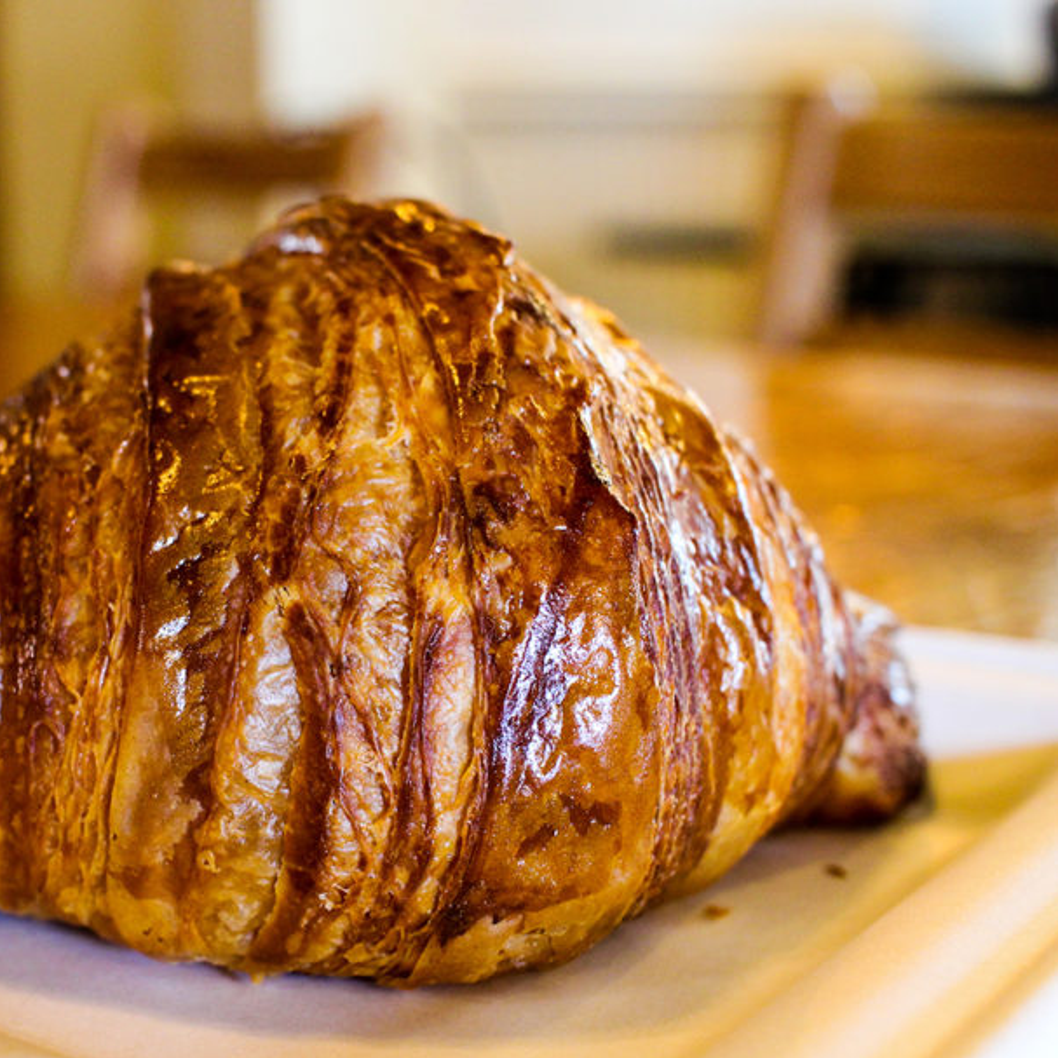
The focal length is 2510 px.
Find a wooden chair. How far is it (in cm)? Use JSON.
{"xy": [201, 187], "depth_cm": 335.2}
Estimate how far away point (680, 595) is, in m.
1.305
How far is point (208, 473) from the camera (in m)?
1.297
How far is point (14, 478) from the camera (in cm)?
134.0
